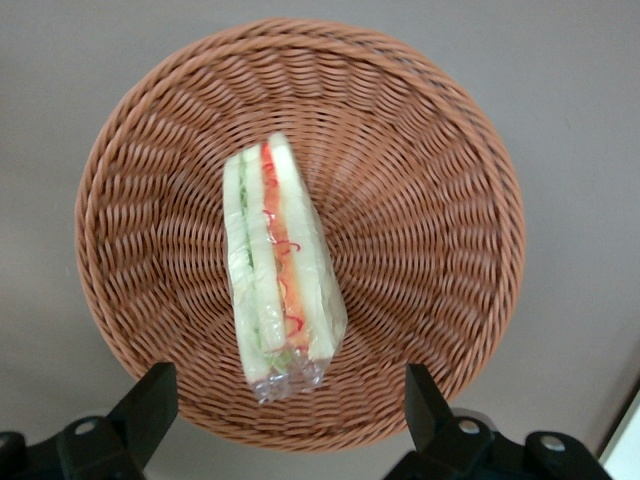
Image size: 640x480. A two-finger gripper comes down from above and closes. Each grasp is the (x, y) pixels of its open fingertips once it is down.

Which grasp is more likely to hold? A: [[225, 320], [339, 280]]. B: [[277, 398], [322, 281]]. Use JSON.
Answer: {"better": "A", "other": "slips"}

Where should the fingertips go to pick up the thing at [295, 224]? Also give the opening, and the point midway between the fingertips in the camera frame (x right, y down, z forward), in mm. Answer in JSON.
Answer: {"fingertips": [[213, 287], [346, 276]], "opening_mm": 73, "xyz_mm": [-24, 20, 211]}

